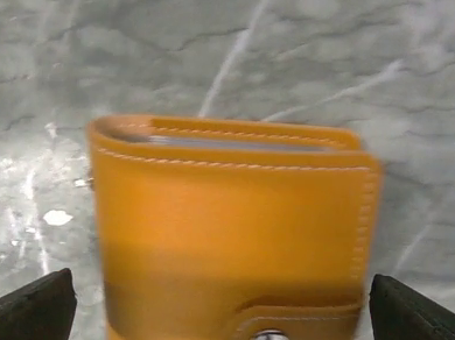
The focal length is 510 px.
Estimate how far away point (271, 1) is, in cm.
12.7
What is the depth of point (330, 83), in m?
0.14
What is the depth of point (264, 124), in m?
0.14
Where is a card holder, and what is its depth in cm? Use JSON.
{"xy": [238, 200], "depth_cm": 12.1}
